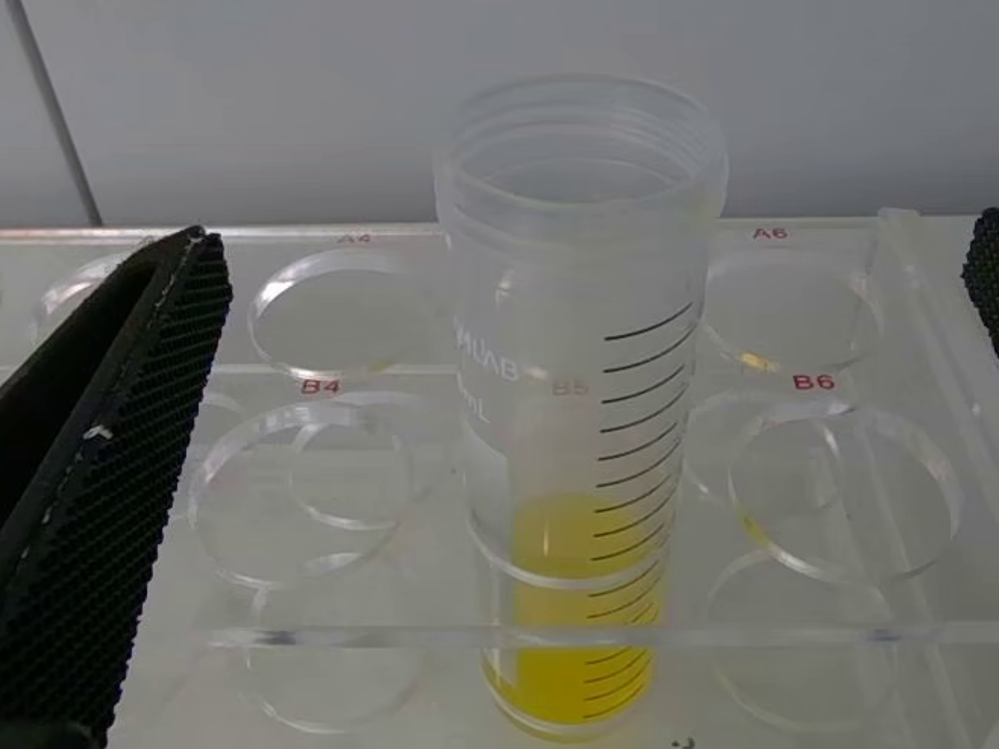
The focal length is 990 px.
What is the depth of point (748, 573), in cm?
19.4
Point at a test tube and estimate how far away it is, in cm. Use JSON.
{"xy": [557, 499], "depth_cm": 11.5}
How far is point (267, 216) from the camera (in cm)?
31.3
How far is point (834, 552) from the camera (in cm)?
19.3
